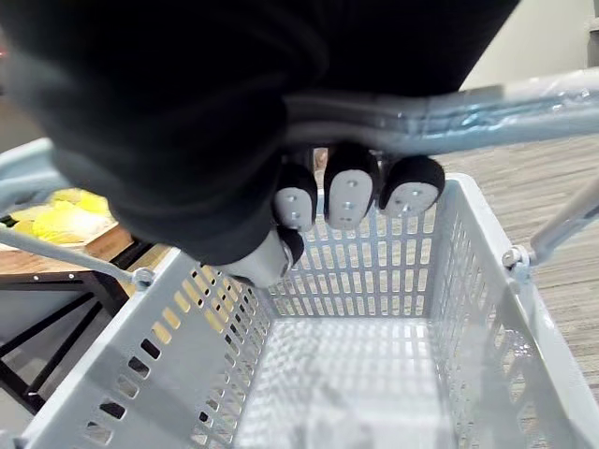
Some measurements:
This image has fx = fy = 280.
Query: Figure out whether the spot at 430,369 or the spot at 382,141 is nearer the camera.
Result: The spot at 382,141
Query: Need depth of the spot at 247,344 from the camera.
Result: About 35.8 cm
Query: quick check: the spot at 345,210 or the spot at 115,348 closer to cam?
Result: The spot at 345,210
